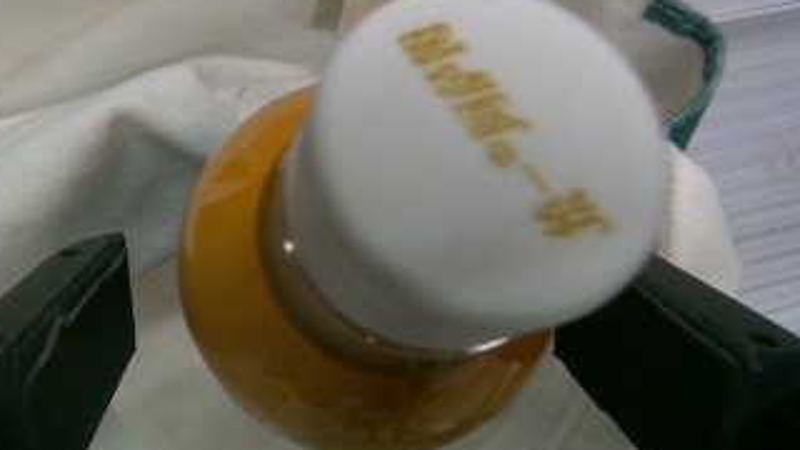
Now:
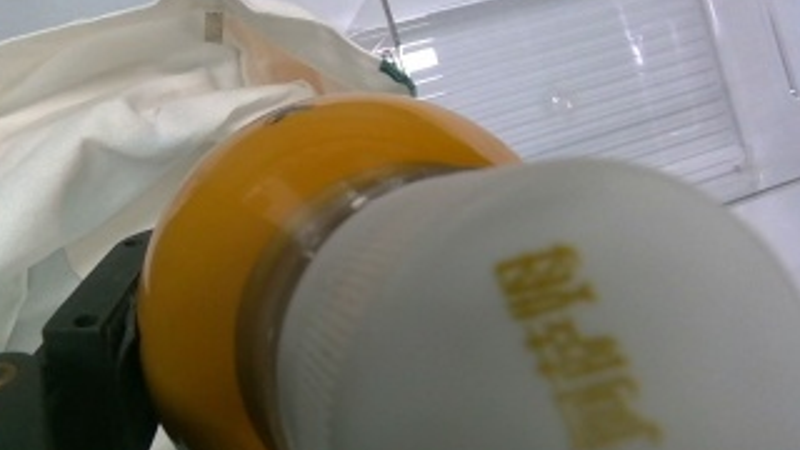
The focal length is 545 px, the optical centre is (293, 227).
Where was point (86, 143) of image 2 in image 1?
[118, 119]
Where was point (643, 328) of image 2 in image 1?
moved
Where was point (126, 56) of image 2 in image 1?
[197, 39]
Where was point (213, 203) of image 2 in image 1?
moved
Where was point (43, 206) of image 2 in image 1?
[26, 220]
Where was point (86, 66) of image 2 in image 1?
[138, 50]
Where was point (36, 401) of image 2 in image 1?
on the gripper
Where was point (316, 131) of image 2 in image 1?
moved
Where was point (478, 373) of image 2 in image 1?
moved
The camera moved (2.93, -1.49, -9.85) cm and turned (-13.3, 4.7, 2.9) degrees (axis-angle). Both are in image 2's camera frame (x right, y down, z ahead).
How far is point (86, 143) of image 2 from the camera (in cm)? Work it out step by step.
In image 1: (118, 119)
Lens distortion: small
With the camera's turn undone = (118, 119) rotated by (13.3, -4.7, -2.9) degrees = (42, -16)
Shift in y = -16 - 143 = -159 px
Pixels from centre = -16 - 227 = -243 px
Depth = (focal length * move down - pixels from centre * move ahead) / shift = (545 * (-1.49) - (-243) * (-9.85)) / (-159) = (-812.05 - 2393.55) / (-159) = -3205.6 / (-159) = 20.2 cm
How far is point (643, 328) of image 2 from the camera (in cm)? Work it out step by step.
In image 1: it moved, so can't triangulate
Depth: about 4.6 cm
